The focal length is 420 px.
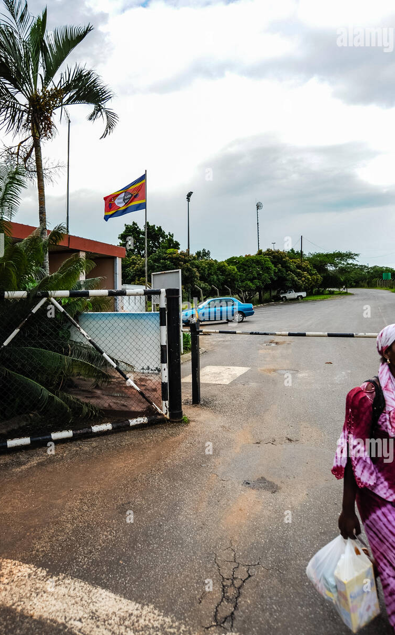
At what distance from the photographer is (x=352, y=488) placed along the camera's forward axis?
6.78 ft

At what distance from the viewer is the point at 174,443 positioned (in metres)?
4.70

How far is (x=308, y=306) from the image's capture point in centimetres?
3348

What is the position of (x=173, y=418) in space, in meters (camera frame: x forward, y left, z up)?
(5.39, 0.32, -1.32)

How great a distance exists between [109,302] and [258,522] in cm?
450

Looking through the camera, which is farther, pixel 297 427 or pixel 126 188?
pixel 126 188

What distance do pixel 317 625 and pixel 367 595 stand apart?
0.43m

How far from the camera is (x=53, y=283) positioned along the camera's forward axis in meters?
5.34

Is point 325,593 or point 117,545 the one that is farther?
point 117,545

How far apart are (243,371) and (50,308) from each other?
4901 mm

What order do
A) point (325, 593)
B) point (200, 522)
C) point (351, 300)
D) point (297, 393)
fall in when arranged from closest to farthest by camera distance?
point (325, 593), point (200, 522), point (297, 393), point (351, 300)

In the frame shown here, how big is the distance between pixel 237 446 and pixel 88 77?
27.7 ft

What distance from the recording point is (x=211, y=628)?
6.81 feet

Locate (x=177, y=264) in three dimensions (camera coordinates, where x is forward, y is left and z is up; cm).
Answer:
(2932, 136, 371)

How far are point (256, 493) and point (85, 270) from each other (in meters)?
3.88

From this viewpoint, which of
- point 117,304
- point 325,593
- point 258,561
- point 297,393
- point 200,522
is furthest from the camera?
point 117,304

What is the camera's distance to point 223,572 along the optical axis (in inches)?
98.6

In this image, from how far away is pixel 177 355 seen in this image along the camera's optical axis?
5290 mm

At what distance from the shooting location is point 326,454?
4363 millimetres

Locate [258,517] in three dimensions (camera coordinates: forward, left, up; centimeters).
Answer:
(313, -47, -154)

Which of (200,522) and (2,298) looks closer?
(200,522)

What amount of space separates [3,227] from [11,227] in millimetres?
295

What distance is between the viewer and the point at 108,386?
6458 mm
